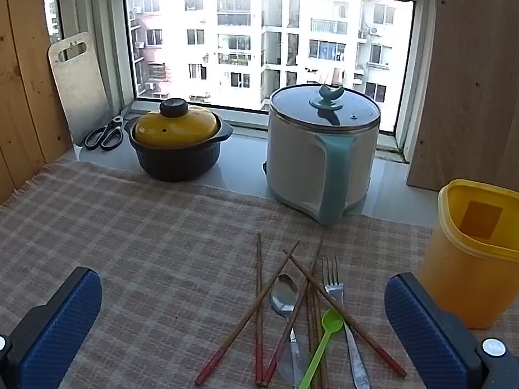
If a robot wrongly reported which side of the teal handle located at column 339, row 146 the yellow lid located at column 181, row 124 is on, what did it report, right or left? right
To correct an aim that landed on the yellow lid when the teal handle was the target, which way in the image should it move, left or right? right
